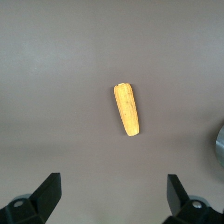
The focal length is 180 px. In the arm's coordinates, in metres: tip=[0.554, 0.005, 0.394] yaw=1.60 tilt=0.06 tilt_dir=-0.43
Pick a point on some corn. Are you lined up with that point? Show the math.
Corn: pixel (127, 109)
Going straight down, the gripper lands at: (125, 112)
Error right in the image ≈ 0.004 m
Error up in the image ≈ 0.010 m
Image right, in the arm's axes = (cos(yaw), sin(yaw)) = (cos(1.60), sin(1.60)) = (-0.029, 1.000)
Image up, in the arm's axes = (-sin(yaw), cos(yaw)) = (-1.000, -0.029)
Move = error right × image right + error up × image up = 0.004 × (-0.029, 1.000) + 0.010 × (-1.000, -0.029) = (-0.010, 0.004) m
Goal = tip + move = (0.554, 0.005) + (-0.010, 0.004) = (0.544, 0.009) m
Length of the move = √((-0.010)² + 0.004²) = 0.011 m
Lined up (within 0.02 m)? 0.011 < 0.02, so yes
